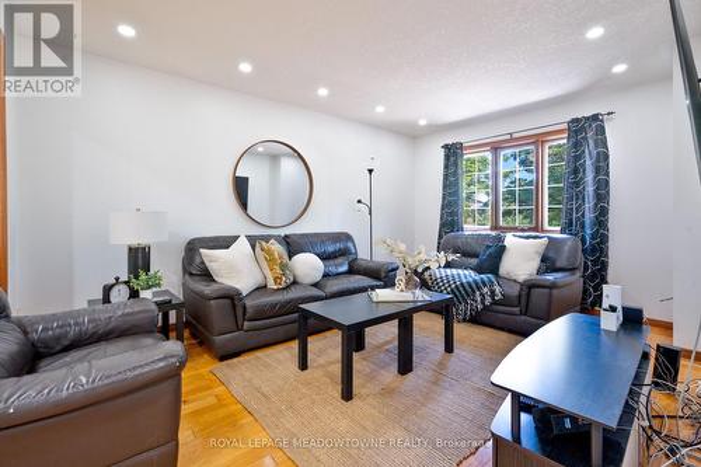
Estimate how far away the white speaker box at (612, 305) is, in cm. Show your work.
Endpoints: (611, 284), (611, 331)
Actual size ~ 28.7 cm
Apparent size = 331 - 284 = 47 px
Focal length ~ 320 px
Distance from the camera = focal length * actual size / apparent size = 320 * 28.7 / 47 = 195.4 cm
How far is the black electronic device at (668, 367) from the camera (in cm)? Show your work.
Endpoints: (669, 345), (663, 390)
Actual size ~ 28.9 cm
Apparent size = sqrt((669 - 663)**2 + (390 - 345)**2) = 45 px
Distance from the camera = focal length * actual size / apparent size = 320 * 28.9 / 45 = 205.5 cm
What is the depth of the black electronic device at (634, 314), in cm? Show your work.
Endpoints: (622, 315), (644, 315)
Actual size ~ 14.4 cm
Apparent size = 644 - 622 = 22 px
Distance from the camera = focal length * actual size / apparent size = 320 * 14.4 / 22 = 209.5 cm
